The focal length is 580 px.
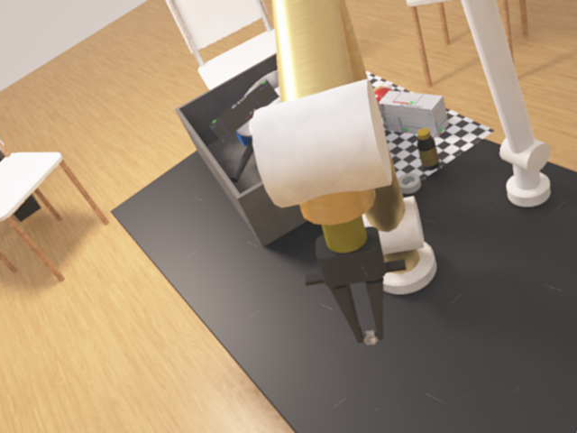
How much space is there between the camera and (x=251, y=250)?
1486 mm

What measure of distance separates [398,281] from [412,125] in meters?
0.546

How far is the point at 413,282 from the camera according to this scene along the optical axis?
120.2 centimetres

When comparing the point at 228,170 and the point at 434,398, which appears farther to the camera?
the point at 228,170

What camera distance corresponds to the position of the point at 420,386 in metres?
1.067

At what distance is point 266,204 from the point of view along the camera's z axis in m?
1.416

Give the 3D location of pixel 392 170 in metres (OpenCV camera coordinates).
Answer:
(0.188, -0.082, 1.059)

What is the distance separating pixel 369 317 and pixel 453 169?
471 mm

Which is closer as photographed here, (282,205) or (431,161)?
(282,205)

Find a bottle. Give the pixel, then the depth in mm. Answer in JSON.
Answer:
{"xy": [427, 150], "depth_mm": 1434}

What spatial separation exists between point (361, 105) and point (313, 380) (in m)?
0.752

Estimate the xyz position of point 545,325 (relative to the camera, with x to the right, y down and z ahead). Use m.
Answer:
(0.466, 0.197, 1.075)

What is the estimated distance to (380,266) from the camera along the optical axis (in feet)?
2.109

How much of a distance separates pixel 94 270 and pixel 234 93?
1.314m

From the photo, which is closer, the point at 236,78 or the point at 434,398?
the point at 434,398

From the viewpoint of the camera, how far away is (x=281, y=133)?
1.791ft

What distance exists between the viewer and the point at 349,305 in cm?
68.3

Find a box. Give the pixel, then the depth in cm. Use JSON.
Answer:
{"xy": [413, 113], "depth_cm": 155.2}

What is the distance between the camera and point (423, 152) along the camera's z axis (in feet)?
4.729
